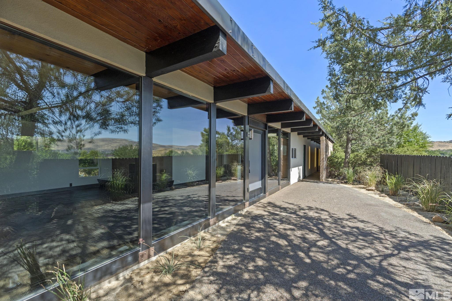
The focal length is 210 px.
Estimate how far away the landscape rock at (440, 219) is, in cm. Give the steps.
Opposite edges: (432, 217), (447, 220)
Real size ~ 32.2 cm
Apparent size = sqrt((447 - 432)**2 + (220 - 217)**2) = 15 px
Distance from the camera = focal length * real size / apparent size = 210 * 32.2 / 15 = 450.8 cm
